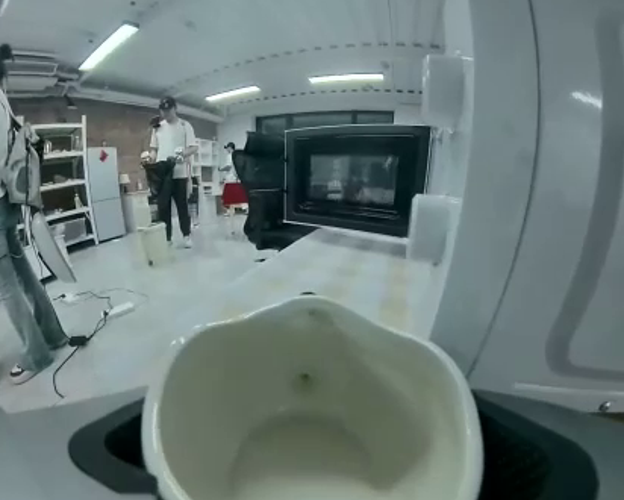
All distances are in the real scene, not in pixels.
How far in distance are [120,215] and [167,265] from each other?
7.670 feet

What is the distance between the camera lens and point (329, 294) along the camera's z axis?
0.26m

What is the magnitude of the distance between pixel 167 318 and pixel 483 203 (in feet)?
5.38

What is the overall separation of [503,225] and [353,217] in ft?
1.52

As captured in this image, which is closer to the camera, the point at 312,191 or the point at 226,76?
the point at 312,191

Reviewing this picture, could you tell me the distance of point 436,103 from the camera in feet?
0.30

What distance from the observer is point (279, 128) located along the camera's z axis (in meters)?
4.64

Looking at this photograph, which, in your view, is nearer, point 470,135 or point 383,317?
point 470,135

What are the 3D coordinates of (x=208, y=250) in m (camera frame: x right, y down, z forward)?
(-1.264, -0.009, 2.658)

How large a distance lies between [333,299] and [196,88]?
5.44 metres

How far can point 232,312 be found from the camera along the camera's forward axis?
208mm

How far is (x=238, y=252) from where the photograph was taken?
2606 millimetres

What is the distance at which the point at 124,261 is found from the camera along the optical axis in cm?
224.1

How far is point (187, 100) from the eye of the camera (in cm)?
411.6

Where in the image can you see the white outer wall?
(594, 197)

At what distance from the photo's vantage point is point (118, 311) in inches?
51.24

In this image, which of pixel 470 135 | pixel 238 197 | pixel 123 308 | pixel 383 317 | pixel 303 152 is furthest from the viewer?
pixel 238 197

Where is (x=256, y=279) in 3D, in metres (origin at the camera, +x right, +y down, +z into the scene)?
(-0.071, 0.037, 0.285)
